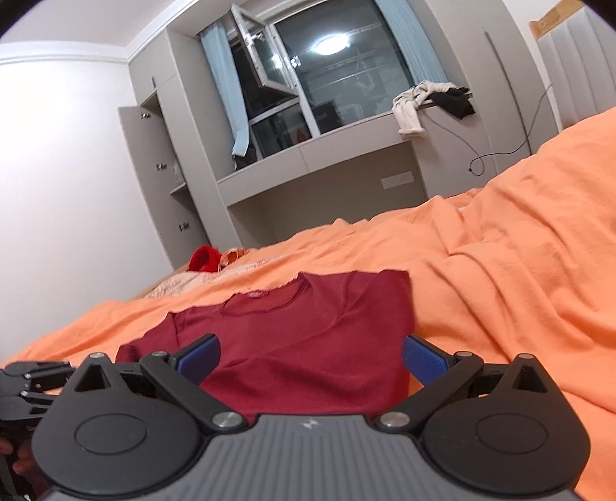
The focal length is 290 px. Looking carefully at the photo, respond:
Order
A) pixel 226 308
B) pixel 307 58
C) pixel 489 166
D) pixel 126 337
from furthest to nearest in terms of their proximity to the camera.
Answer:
pixel 307 58 → pixel 489 166 → pixel 126 337 → pixel 226 308

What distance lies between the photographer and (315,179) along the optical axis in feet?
7.227

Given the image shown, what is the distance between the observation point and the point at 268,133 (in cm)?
238.1

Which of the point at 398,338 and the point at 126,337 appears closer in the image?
the point at 398,338

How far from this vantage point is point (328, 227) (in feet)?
3.995

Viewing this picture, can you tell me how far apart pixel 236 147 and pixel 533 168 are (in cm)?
203.0

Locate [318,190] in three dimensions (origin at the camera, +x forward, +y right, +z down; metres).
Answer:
(2.232, 0.056, -0.621)

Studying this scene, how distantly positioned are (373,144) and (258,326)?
4.781ft

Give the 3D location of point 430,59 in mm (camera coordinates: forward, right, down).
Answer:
(1492, 836, -1471)

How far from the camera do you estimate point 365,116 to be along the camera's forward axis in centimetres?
216.6

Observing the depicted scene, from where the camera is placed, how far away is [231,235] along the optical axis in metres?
2.051

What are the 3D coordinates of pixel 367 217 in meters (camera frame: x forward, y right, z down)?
(2.199, 0.432, -0.396)

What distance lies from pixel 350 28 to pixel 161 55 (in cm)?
163.4

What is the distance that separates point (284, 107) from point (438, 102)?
137.7 cm

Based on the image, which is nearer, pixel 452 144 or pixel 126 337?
pixel 126 337

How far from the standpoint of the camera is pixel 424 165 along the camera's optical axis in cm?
146.6

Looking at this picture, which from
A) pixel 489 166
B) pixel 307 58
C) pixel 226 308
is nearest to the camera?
pixel 226 308

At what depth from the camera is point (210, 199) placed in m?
1.982

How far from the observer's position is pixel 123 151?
1731 mm

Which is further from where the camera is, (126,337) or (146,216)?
(146,216)

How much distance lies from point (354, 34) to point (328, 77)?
1.651 ft

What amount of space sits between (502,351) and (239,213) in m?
2.089

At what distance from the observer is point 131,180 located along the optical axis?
179.6cm
